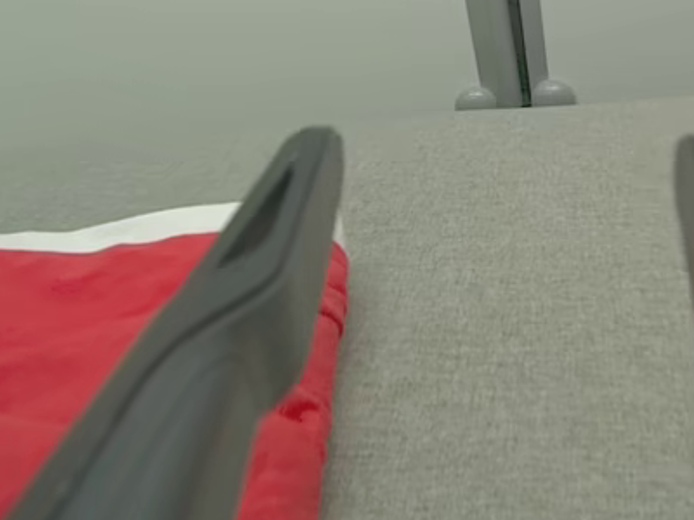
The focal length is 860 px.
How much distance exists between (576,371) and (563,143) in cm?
16.8

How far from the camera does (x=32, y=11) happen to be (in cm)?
84.8

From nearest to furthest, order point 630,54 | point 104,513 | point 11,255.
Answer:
point 104,513
point 11,255
point 630,54

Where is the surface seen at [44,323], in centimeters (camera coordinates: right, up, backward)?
(-9.1, -1.7, -29.2)

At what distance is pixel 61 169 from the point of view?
1.662 ft

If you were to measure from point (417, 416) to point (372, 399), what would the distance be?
0.057 ft

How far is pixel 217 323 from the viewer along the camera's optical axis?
8.4cm

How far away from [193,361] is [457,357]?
215mm

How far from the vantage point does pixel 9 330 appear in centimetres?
29.1

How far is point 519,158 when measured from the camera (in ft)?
1.299

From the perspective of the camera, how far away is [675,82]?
69.3cm

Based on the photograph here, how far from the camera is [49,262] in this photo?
12.33 inches

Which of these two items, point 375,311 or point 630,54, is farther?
point 630,54

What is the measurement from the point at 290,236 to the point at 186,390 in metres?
0.021

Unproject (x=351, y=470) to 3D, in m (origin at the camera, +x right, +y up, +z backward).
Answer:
(0.002, -0.059, -0.264)

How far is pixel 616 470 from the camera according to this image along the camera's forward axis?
0.238 meters

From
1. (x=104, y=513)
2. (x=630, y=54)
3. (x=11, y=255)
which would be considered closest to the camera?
(x=104, y=513)

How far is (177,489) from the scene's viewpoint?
7.2cm

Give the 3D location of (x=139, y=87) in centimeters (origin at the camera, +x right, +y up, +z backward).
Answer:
(-19.8, 17.0, -86.3)

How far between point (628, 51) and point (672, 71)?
42mm

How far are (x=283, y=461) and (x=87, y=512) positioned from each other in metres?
0.173

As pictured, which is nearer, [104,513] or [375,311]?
[104,513]

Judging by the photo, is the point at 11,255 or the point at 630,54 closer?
the point at 11,255
